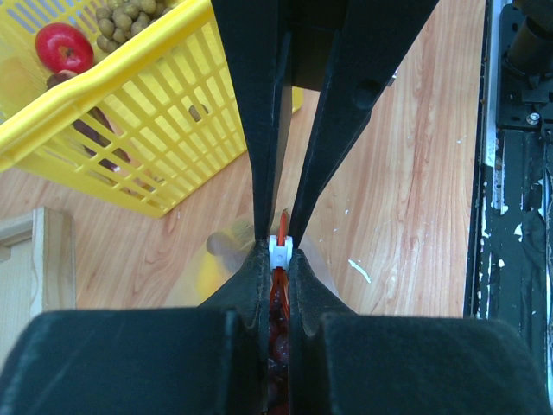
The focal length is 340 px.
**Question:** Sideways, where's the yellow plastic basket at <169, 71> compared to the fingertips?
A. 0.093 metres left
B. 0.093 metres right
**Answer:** A.

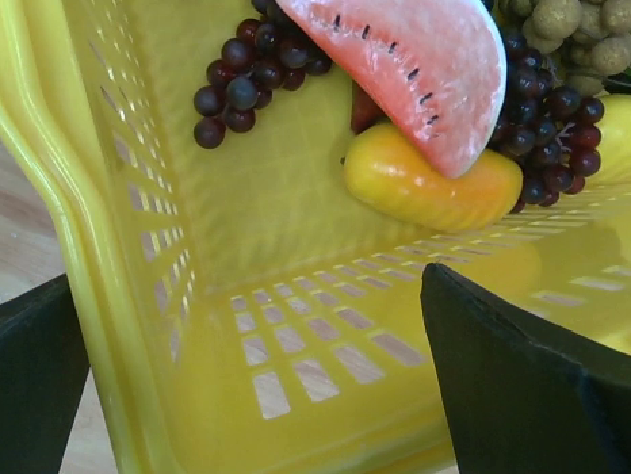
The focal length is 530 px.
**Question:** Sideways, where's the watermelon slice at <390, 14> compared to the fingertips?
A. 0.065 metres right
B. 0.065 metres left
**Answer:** A.

